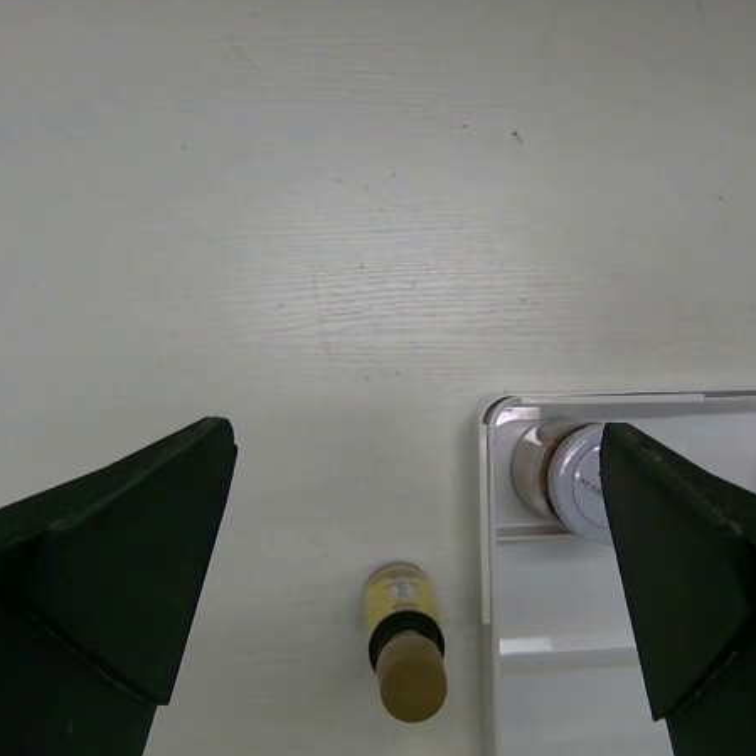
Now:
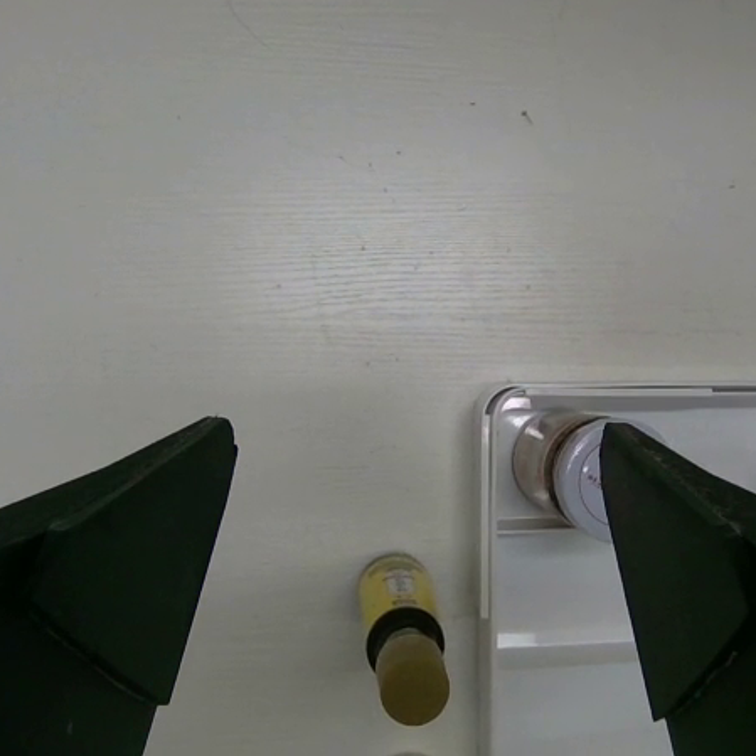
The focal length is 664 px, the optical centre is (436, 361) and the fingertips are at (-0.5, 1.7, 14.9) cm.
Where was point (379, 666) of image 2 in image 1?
[380, 666]
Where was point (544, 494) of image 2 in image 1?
[542, 501]
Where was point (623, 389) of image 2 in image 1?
[618, 397]
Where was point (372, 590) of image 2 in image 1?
[375, 596]
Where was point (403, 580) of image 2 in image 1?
[405, 586]
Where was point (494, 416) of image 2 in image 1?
[490, 426]
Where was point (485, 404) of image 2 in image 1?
[482, 414]
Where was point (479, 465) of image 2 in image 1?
[477, 474]
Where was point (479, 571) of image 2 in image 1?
[480, 578]
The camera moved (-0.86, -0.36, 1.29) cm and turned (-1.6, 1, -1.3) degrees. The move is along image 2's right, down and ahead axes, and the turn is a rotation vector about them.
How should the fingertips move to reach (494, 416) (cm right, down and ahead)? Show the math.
Same point in image 1: (490, 426)
Lens distortion: small
With the camera's turn undone = (490, 426) rotated by (1.6, -1, 1.3) degrees = (477, 408)
Parallax in x = 477 - 494 = -17 px
Pixels from centre = 477 - 436 = 41 px
Depth = (focal length * move right - pixels from centre * move ahead) / parallax = (664 * (-0.86) - 41 * 1.29) / (-17) = (-571.04 - 52.89) / (-17) = -623.93 / (-17) = 36.7 cm
Right of the camera = (x - centre x) * depth / focal length = (494 - 436) * 36.7 / 664 = 3.2 cm
Down from the camera = (y - centre y) * depth / focal length = (416 - 361) * 36.7 / 664 = 3.0 cm
From the fingertips = (right, down, depth) - fingertips = (3.2, 3.0, 36.7) - (-0.5, 1.7, 14.9) = (3.7, 1.3, 21.8) cm
Between the fingers? no
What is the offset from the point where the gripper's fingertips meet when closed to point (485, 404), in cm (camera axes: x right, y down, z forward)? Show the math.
Same point in image 1: (482, 414)
Lens distortion: small
With the camera's turn undone = (482, 414) rotated by (1.6, -1, 1.3) degrees = (469, 396)
Parallax in x = 469 - 485 = -16 px
Pixels from centre = 469 - 436 = 33 px
Depth = (focal length * move right - pixels from centre * move ahead) / parallax = (664 * (-0.86) - 33 * 1.29) / (-16) = (-571.04 - 42.57) / (-16) = -613.61 / (-16) = 38.4 cm
Right of the camera = (x - centre x) * depth / focal length = (485 - 436) * 38.4 / 664 = 2.8 cm
Down from the camera = (y - centre y) * depth / focal length = (404 - 361) * 38.4 / 664 = 2.5 cm
From the fingertips = (right, down, depth) - fingertips = (2.8, 2.5, 38.4) - (-0.5, 1.7, 14.9) = (3.3, 0.8, 23.5) cm
Between the fingers? no
